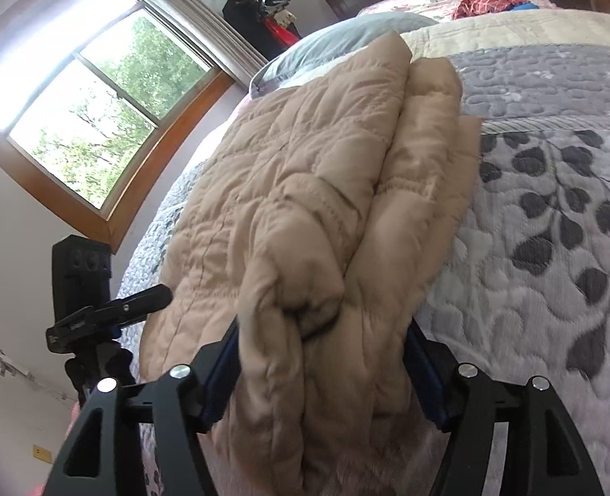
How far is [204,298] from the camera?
0.521ft

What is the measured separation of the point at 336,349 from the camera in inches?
3.59

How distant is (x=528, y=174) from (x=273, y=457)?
0.675ft

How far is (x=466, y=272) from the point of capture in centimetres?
12.9

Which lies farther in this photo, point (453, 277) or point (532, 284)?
point (453, 277)

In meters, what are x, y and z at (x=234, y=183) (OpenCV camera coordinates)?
(-0.050, -0.045, 0.181)

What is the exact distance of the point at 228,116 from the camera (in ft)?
5.454

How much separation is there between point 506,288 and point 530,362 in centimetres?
4.2

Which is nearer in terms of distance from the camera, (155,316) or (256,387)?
(256,387)

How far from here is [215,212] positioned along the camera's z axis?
18.1 cm

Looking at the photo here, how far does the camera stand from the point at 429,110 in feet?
0.350

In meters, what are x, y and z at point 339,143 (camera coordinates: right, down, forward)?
(0.014, -0.045, 0.109)

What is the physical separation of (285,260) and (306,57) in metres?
0.913

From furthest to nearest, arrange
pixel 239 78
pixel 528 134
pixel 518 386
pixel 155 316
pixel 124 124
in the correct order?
pixel 239 78 > pixel 124 124 > pixel 155 316 > pixel 528 134 > pixel 518 386

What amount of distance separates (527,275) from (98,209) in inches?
67.68

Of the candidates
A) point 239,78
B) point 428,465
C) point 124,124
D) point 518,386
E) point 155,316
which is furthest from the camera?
point 239,78

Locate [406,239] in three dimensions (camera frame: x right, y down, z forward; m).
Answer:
(0.036, -0.003, 0.093)

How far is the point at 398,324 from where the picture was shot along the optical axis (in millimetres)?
91

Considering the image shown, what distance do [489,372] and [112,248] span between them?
1.620 meters

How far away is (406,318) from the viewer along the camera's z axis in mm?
93

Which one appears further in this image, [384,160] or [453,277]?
[453,277]

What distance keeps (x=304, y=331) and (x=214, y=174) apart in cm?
17.0

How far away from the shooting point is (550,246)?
9.9 cm
